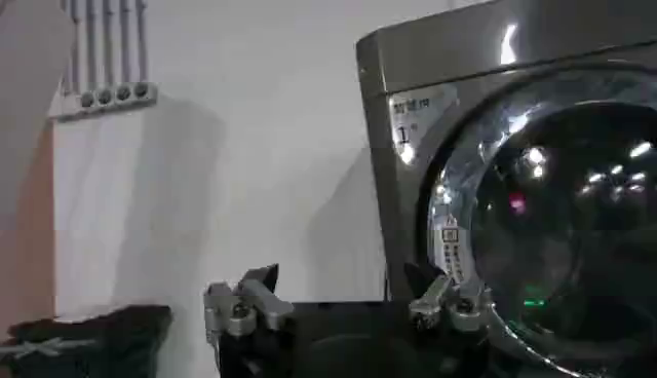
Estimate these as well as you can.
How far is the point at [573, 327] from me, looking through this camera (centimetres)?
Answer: Somewhere near 58.5 cm.
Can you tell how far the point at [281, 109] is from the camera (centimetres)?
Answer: Roughly 156.7 cm.
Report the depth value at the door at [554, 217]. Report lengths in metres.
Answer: Its depth is about 0.612 m.
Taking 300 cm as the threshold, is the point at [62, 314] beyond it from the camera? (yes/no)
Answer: no
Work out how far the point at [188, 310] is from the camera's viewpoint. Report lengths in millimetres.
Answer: Roughly 1499 mm from the viewpoint.
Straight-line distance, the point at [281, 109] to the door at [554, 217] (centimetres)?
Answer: Around 122.3 cm, point to point.
